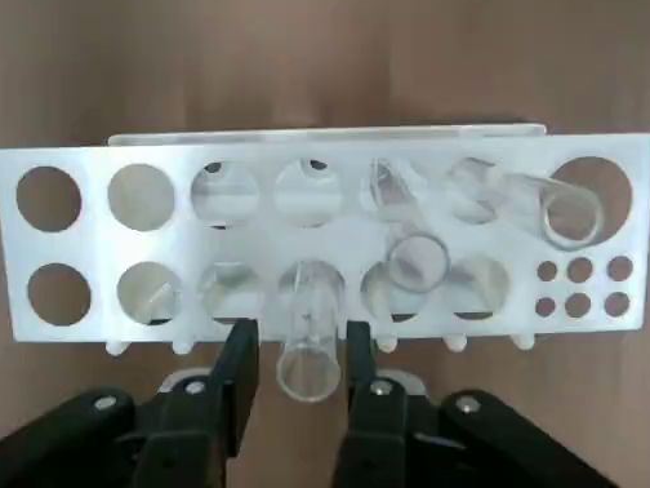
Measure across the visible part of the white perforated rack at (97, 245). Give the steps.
Actual size ≈ 22.1 cm
Edge pixels: (3, 246), (649, 233)
Size in pixels = √((649 - 3)² + (246 - 233)²) = 646 px
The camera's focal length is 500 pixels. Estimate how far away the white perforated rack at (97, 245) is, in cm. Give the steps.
Distance = focal length × actual size / size in pixels = 500 × 22.1 / 646 = 17.1 cm
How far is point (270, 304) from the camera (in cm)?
17.1
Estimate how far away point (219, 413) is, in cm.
10.6
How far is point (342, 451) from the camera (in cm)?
8.1
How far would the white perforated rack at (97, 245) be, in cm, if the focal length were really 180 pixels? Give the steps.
Distance = focal length × actual size / size in pixels = 180 × 22.1 / 646 = 6.2 cm
